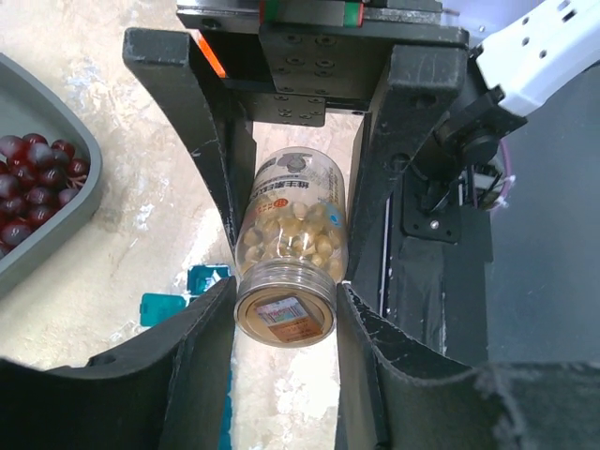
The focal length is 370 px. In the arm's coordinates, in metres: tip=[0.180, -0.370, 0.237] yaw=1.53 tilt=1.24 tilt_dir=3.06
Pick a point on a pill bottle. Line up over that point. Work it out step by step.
Pill bottle: pixel (292, 244)
Spot straight below the gripper: (285, 288)
Offset right in the picture ~ 0.001 m
Offset up in the picture ~ 0.015 m
Picture right, in the arm's axes = (cos(yaw), sin(yaw)) = (cos(1.53), sin(1.53)) = (0.041, 0.999)
Picture up, in the arm's axes = (-sin(yaw), cos(yaw)) = (-0.999, 0.041)
Move = offset right * picture right + offset up * picture up = 0.001 * (0.041, 0.999) + 0.015 * (-0.999, 0.041) = (-0.015, 0.002) m
New position = tip + move = (0.180, -0.370) + (-0.015, 0.002) = (0.165, -0.368) m
Length of the move = sqrt((-0.015)**2 + 0.002**2) = 0.015 m
Lined up before the move (within 0.02 m)? 0.015 < 0.02, so yes
